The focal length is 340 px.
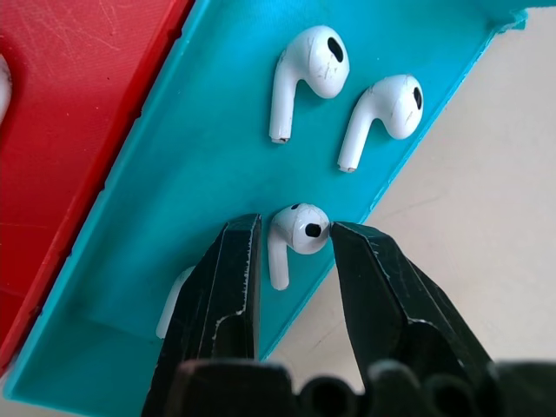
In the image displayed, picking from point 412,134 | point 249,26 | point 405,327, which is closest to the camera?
point 405,327

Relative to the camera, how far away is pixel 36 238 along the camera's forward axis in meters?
0.092

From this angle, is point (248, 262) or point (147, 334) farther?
point (147, 334)

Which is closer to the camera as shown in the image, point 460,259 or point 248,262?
point 248,262

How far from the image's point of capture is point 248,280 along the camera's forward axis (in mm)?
65

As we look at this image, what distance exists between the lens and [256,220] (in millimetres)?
95

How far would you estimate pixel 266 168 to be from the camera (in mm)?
101

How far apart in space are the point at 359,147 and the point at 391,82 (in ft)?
0.062

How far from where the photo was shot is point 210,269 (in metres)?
0.069

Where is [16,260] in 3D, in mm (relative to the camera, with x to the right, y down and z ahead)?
(-70, 14, 93)

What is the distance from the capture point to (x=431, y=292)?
66 millimetres

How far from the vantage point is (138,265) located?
0.318 feet

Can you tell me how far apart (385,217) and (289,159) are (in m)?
0.039

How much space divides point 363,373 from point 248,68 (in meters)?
0.078

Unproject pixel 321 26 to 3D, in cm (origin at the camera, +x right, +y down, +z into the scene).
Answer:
(1.2, -4.5, 8.4)

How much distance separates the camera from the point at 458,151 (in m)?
0.111

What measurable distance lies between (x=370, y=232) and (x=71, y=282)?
0.226ft

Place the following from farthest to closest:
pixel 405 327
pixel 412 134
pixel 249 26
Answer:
pixel 412 134, pixel 249 26, pixel 405 327

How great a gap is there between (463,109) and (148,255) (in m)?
0.105

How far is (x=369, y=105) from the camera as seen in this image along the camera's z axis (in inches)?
3.74

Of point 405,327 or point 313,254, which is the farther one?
point 313,254

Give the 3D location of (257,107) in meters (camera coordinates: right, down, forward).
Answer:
(-0.004, -0.027, 0.093)

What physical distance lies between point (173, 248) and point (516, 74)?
0.118 m
